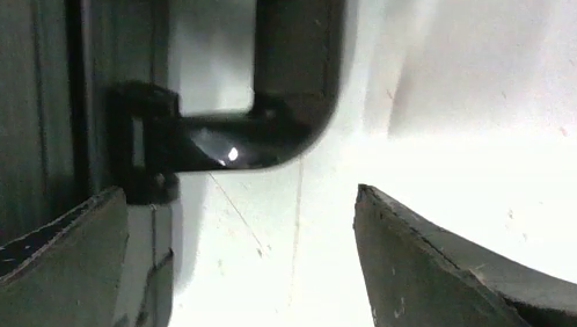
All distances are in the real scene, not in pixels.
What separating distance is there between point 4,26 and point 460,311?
10.6 centimetres

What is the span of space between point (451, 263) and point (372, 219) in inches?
1.64

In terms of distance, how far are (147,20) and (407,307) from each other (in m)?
0.110

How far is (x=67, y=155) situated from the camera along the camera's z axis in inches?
4.94

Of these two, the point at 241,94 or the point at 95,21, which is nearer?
the point at 95,21

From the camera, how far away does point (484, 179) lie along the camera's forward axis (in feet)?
0.521

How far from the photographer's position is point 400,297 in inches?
4.32

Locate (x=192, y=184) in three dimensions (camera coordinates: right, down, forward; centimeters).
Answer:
(-3.8, 0.8, 19.4)

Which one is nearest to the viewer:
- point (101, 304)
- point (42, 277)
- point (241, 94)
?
point (42, 277)

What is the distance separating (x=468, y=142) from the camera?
0.516 feet

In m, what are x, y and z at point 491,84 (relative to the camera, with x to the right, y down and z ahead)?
(0.059, -0.023, 0.150)

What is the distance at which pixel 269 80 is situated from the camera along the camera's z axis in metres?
0.148

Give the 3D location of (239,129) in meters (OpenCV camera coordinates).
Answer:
(-0.015, -0.010, 0.148)

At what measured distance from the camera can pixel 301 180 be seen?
179mm

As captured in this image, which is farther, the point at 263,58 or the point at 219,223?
the point at 219,223

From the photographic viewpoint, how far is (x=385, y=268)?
12.1cm

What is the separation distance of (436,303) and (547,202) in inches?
3.27

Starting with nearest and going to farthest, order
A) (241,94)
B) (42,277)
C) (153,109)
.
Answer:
(42,277)
(153,109)
(241,94)

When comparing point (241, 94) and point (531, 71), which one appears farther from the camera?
point (241, 94)

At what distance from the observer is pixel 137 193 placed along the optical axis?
14.8cm

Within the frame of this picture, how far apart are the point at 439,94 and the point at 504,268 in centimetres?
7.8

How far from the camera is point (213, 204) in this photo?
0.194 meters

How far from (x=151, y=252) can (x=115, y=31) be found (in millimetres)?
78
